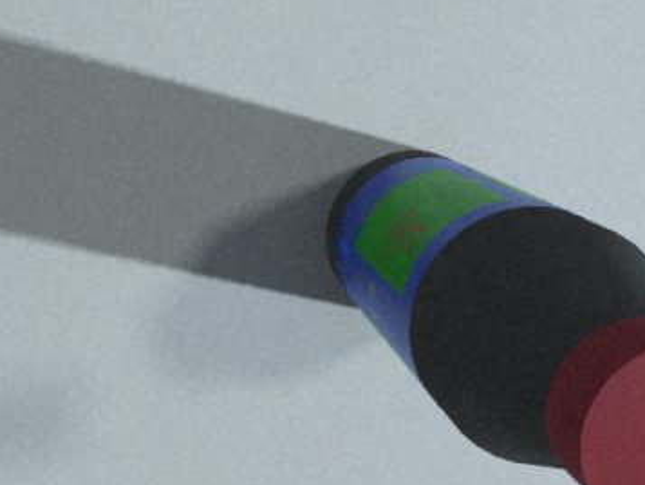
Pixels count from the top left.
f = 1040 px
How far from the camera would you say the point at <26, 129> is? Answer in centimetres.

27.1 centimeters

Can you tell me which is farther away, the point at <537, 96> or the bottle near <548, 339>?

the point at <537, 96>

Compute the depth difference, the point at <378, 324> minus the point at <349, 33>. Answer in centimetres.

-4.0 centimeters

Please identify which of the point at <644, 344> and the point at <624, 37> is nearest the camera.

the point at <644, 344>

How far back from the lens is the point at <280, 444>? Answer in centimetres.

30.4 centimeters

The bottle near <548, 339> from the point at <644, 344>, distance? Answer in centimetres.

2.0 centimeters

